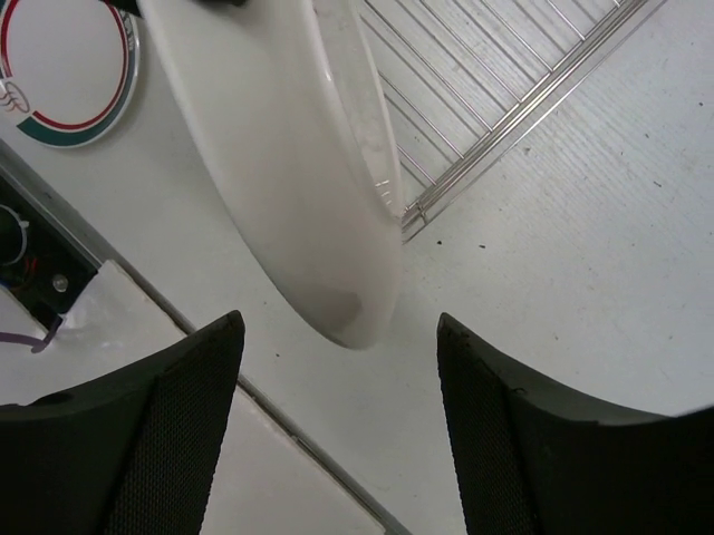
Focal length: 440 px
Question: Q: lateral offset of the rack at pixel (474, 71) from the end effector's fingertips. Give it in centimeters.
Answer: Right: 10.1 centimeters.

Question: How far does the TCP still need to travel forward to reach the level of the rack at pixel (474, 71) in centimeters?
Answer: 27.3 centimeters.

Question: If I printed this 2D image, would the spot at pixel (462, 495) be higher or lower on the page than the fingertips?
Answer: Lower.

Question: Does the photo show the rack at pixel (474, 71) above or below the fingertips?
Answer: Above.

